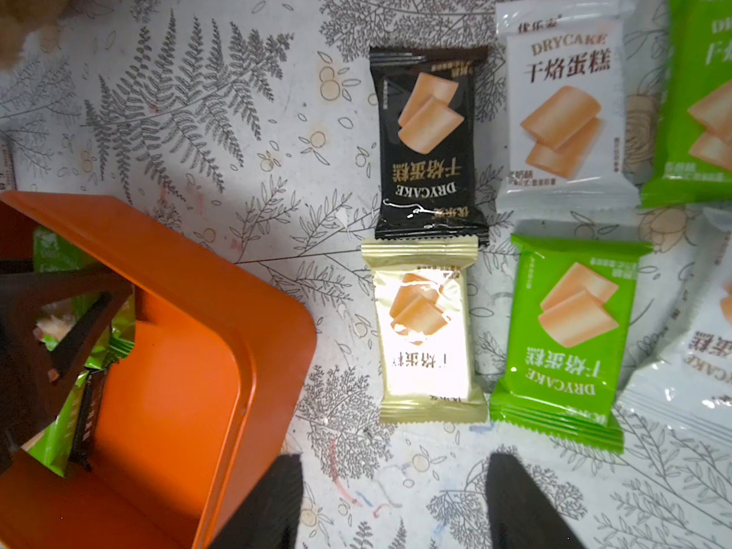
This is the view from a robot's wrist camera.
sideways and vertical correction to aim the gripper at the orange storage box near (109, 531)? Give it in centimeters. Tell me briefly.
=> 18.4 cm left and 16.8 cm down to line up with the orange storage box near (109, 531).
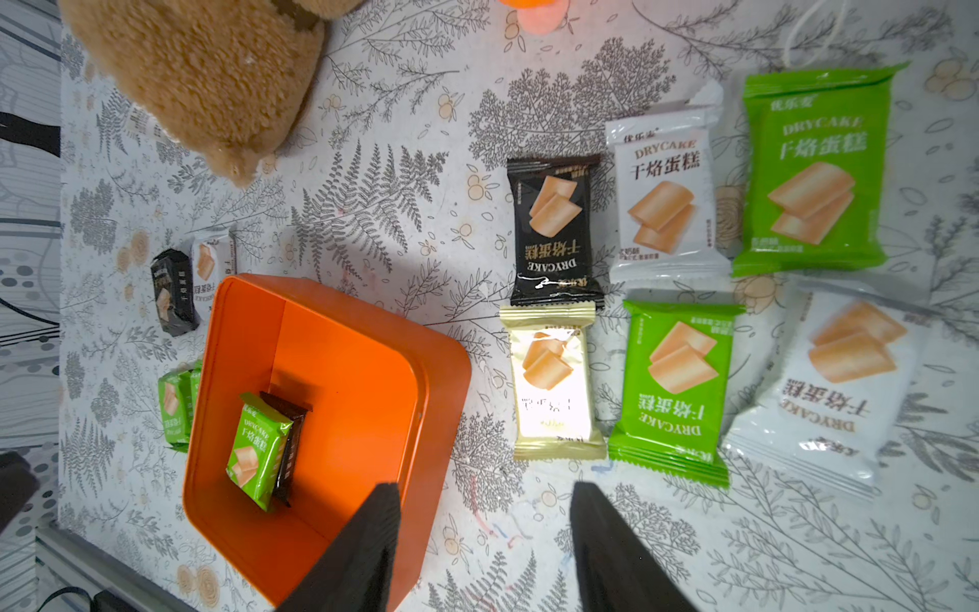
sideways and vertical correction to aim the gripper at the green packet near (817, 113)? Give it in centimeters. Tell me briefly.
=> 14.2 cm right and 9.1 cm up to line up with the green packet near (817, 113).
